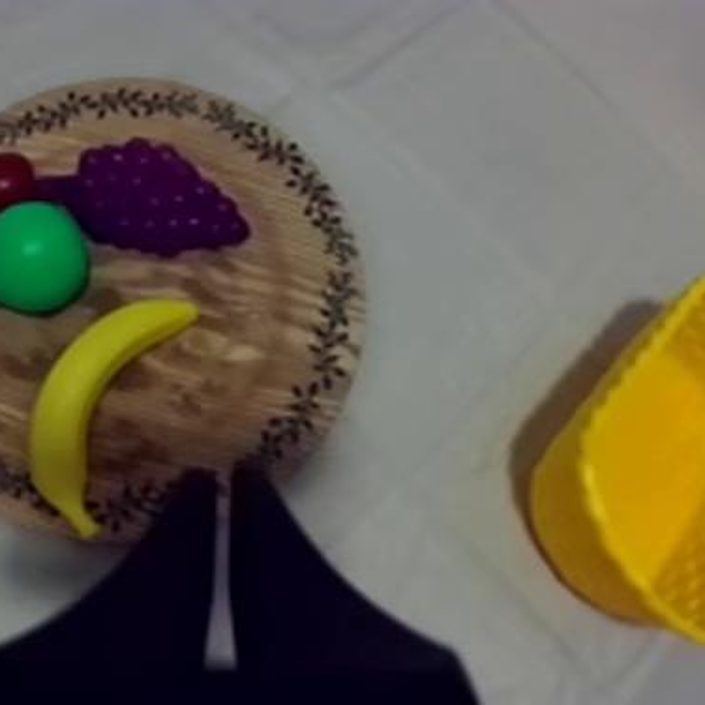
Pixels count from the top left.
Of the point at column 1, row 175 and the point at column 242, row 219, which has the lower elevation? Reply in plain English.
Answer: Of the point at column 1, row 175 and the point at column 242, row 219, the point at column 242, row 219 is lower.
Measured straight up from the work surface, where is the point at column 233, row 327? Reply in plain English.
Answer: Measured up from the work surface, the point at column 233, row 327 is at 0.0 in.
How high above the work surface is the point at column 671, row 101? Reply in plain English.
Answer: Relative to the work surface, the height of the point at column 671, row 101 is 1.5 in.
